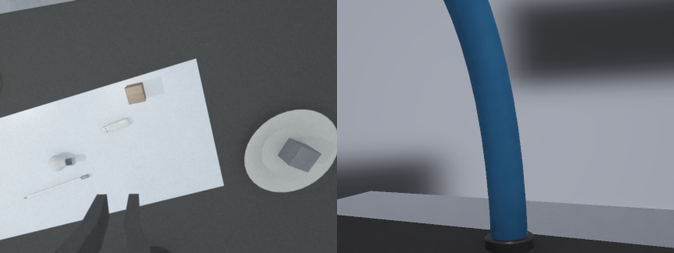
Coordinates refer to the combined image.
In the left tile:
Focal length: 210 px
<question>How far is the block at (135, 93) from me, looking through this camera? A rough figure will do.</question>
<answer>0.32 m</answer>
<question>If you stretched a string from the plate at (274, 140) straight to pixel (168, 203), how long would it be? A rough figure will do.</question>
<answer>0.24 m</answer>
<question>Find the depth of the plug at (116, 125). A rough figure will do.</question>
<answer>0.36 m</answer>
